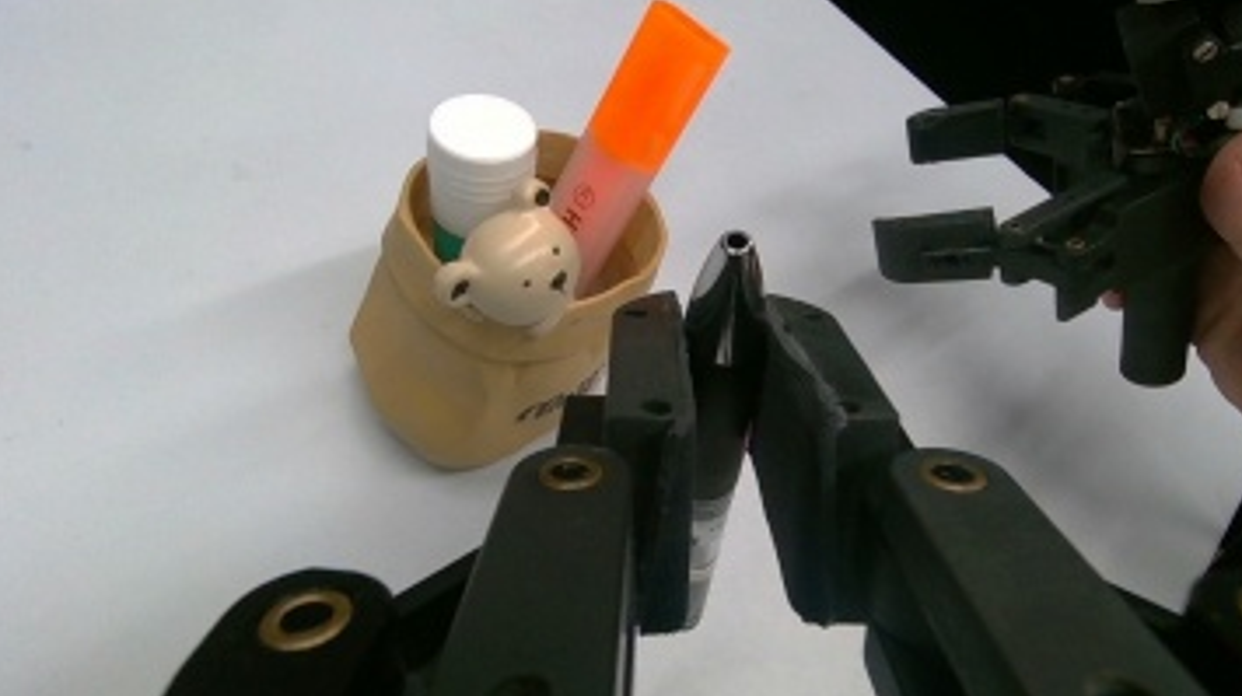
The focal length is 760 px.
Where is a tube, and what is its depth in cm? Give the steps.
Pixel: (481, 152)
Edge pixels: (432, 178), (530, 178)
Apparent size = 530 - 432 = 98 px
Real size: about 2.3 cm
Depth = focal length * real size / apparent size = 760 * 2.3 / 98 = 17.8 cm
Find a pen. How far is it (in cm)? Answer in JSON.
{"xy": [718, 407], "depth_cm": 11.6}
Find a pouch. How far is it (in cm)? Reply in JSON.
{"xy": [484, 368], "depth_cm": 20.1}
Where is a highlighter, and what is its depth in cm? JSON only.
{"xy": [631, 120], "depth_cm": 20.8}
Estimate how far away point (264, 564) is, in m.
0.207
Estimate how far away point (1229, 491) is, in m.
0.376
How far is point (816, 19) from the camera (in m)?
0.517
